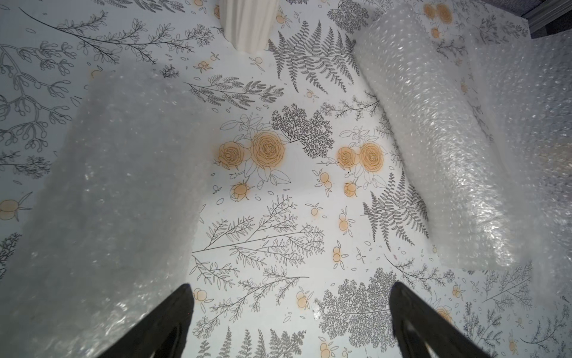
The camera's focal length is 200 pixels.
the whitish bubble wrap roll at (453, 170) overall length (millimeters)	305
